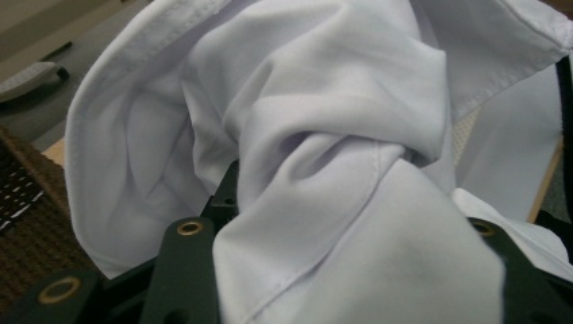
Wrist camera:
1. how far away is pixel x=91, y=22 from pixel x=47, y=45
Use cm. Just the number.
19.2
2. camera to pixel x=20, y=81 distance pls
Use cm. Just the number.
142.7
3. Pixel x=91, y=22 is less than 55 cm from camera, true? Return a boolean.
False
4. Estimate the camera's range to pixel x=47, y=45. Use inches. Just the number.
45.8
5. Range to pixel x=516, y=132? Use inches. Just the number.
13.2
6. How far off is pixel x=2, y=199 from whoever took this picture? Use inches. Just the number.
13.2
